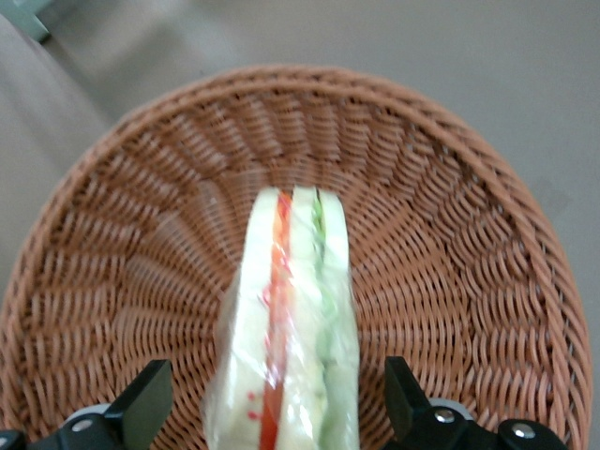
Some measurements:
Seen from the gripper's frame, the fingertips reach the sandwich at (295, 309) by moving 0.9 cm right, 2.4 cm up and 1.7 cm back.
